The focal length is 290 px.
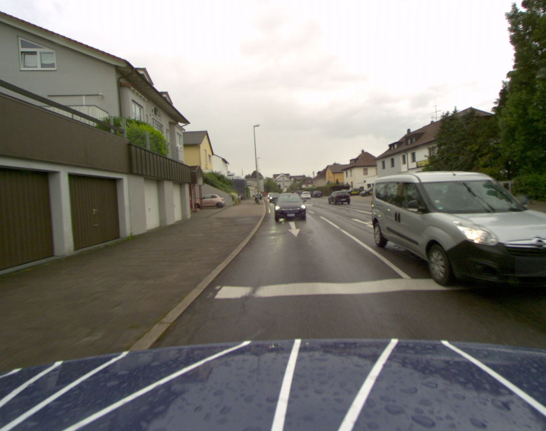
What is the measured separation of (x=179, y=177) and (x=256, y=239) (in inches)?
330

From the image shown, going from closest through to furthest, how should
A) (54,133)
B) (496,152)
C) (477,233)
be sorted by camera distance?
(477,233)
(54,133)
(496,152)

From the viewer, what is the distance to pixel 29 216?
23.6 feet

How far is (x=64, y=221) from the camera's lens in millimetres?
7941

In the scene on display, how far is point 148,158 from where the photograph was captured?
496 inches

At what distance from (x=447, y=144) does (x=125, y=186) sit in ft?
84.3

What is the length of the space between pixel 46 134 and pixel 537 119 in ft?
65.9

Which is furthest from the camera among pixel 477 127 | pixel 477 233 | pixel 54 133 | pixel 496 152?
pixel 477 127

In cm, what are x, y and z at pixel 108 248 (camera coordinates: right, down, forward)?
(-507, 101, 957)

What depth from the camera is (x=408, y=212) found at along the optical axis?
469 cm

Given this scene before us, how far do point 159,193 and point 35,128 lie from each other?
7876mm

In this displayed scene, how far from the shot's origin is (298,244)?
9055 mm

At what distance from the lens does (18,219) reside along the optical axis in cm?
694

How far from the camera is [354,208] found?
25.0 meters

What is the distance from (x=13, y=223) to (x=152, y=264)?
299 cm

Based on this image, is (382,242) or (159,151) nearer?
(382,242)

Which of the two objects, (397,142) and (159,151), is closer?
(159,151)

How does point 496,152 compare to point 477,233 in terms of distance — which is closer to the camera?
point 477,233

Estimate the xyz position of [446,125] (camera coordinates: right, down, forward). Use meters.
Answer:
(16.22, -8.38, 24.75)

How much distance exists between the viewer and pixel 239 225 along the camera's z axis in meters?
14.6

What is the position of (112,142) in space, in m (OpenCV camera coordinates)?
(-5.31, -2.48, 9.96)

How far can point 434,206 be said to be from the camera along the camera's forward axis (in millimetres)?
5570

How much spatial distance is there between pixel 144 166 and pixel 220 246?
545 cm
